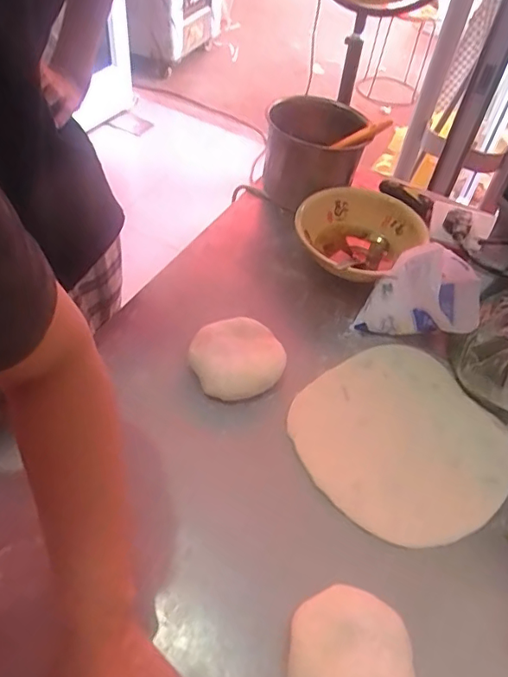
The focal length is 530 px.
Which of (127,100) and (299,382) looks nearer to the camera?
(299,382)

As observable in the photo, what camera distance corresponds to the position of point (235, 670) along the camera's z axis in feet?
1.36

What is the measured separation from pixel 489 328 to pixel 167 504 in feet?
1.26

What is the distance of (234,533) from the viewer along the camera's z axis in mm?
492

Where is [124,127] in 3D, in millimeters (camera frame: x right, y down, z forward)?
(-635, -1039, 2608)

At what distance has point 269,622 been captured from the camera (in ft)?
1.45

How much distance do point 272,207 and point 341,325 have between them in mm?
234

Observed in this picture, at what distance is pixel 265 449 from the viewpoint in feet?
2.02

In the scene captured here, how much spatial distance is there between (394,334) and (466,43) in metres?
1.67

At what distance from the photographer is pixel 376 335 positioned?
0.65 metres

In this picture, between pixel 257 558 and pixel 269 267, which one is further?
pixel 269 267

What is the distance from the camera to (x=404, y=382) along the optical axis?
2.001ft

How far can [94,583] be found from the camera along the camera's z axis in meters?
0.36

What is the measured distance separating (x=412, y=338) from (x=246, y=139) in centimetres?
198.3

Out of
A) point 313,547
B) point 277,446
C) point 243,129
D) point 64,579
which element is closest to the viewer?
point 64,579

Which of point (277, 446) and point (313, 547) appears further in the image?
point (277, 446)

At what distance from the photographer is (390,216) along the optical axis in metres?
0.73

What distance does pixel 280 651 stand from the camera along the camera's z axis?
0.43 meters

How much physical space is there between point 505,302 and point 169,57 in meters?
2.31

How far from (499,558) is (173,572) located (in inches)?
11.83

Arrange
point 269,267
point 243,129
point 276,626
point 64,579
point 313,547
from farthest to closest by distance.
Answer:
point 243,129
point 269,267
point 313,547
point 276,626
point 64,579

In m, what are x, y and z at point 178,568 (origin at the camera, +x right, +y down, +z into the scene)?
(-0.066, 0.200, 0.460)

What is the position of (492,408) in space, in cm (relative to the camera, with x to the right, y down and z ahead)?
(26.4, 7.8, 58.9)
